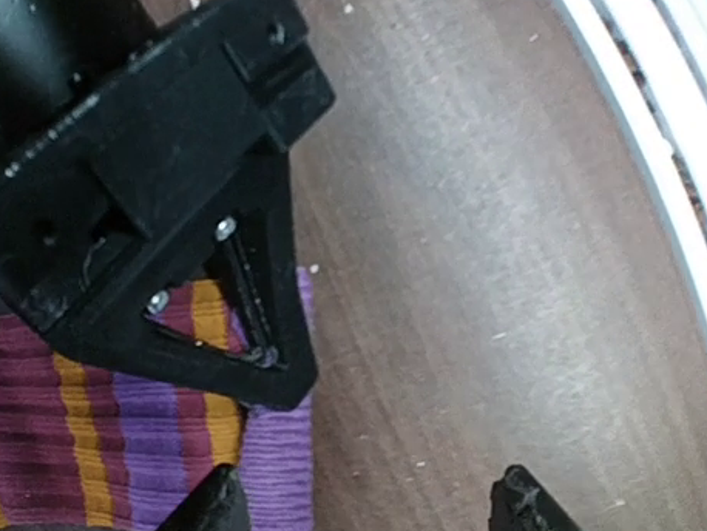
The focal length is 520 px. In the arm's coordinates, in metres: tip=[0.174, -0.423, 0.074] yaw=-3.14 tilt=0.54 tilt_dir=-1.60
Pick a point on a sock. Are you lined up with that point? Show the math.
Sock: pixel (81, 443)
Going straight down, the gripper lands at: (365, 413)
Offset right in the image ≈ -0.096 m
Offset up in the image ≈ -0.016 m
Image right, in the arm's axes = (cos(yaw), sin(yaw)) = (cos(-3.14), sin(-3.14)) = (-1.000, -0.002)
Image up, in the arm's axes = (-sin(yaw), cos(yaw)) = (0.002, -1.000)
Move = offset right × image right + offset up × image up = -0.096 × (-1.000, -0.002) + (-0.016) × (0.002, -1.000) = (0.096, 0.016) m
Target = tip + move = (0.174, -0.423) + (0.096, 0.016) = (0.270, -0.407) m
Length of the move = √(0.096² + 0.016²) = 0.097 m
Lined up (within 0.02 m)? 0.097 ≥ 0.02, so no
